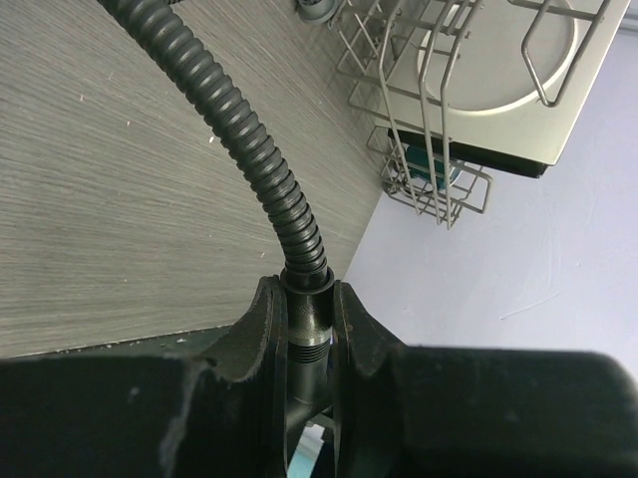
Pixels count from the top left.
**Which is more close to camera, the surface at (91, 295) or the surface at (91, 363)?**
The surface at (91, 363).

**Camera-wise, the surface at (168, 184) or the surface at (339, 328), which is closer?**
The surface at (339, 328).

**is the surface at (530, 358) further away than 2 in from cam
Answer yes or no.**
No.

**What's the 3D distance the surface at (617, 356) to the surface at (91, 363)? (in inches)**
33.2 in.

**Is the surface at (617, 356) less than 10 in from the camera? Answer yes or no.**
No.

**Compute the depth of the surface at (576, 45) in camera coordinates. (in inches)**
14.8 in.

**How far from the surface at (576, 45) is the surface at (168, 184)? (in inches)**
15.8 in.

